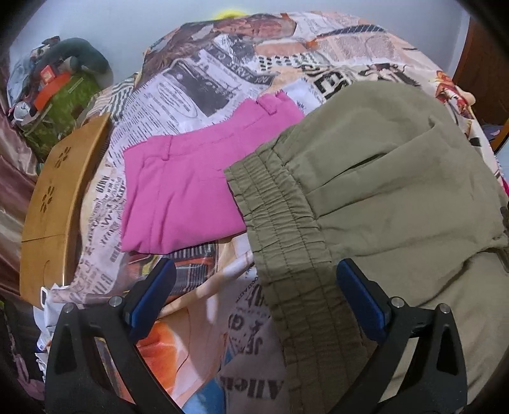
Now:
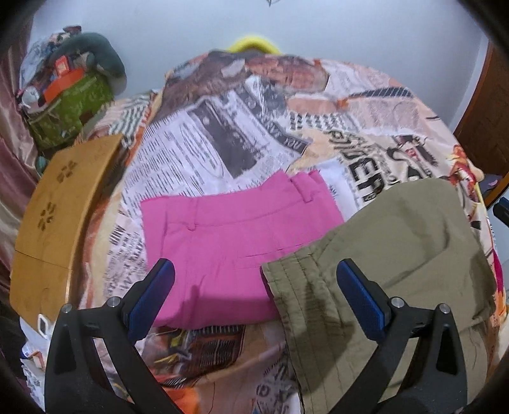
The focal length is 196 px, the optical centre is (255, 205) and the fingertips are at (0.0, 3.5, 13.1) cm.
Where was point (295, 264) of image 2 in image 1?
[255, 159]
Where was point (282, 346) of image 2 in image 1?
[249, 258]
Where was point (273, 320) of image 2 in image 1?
[243, 232]
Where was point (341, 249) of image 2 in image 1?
[303, 138]
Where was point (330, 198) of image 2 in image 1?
[296, 109]
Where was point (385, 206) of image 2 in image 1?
[347, 97]
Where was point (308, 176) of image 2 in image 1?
[274, 96]
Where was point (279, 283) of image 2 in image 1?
[240, 180]
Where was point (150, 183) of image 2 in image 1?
[132, 135]
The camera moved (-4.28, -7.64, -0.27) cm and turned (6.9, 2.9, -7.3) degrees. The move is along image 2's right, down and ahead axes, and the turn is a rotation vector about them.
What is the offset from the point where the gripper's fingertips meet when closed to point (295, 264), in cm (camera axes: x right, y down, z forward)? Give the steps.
Match in image 1: (255, 159)
Lens distortion: small
Corrected for the turn = (255, 159) rotated by (-6.9, -2.9, 7.3) degrees = (249, 183)
Parallax in y = 183 - 264 = -81 px
Pixels from centre = 183 - 205 = -22 px
Depth = (focal length × move down - pixels from centre × move ahead) / parallax = (196 × (-7.64) - (-22) × (-0.27)) / (-81) = (-1497.44 - 5.94) / (-81) = -1503.38 / (-81) = 18.6 cm
Right of the camera ≈ 4.0 cm
Down from the camera ≈ 5.9 cm
Offset = (right, down, depth) - fingertips = (4.0, 5.9, 18.6) - (0.0, 3.5, 13.1) = (4.0, 2.4, 5.5) cm
Between the fingers? no
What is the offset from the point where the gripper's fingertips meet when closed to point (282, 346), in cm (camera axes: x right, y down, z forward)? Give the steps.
Match in image 1: (249, 258)
Lens distortion: too large to triangulate
Depth by eye ≈ 15.0 cm
Right of the camera ≈ 2.5 cm
Down from the camera ≈ 13.4 cm
Offset = (right, down, depth) - fingertips = (2.5, 13.4, 15.0) - (0.0, 3.5, 13.1) = (2.5, 9.9, 1.9) cm
Between the fingers? no
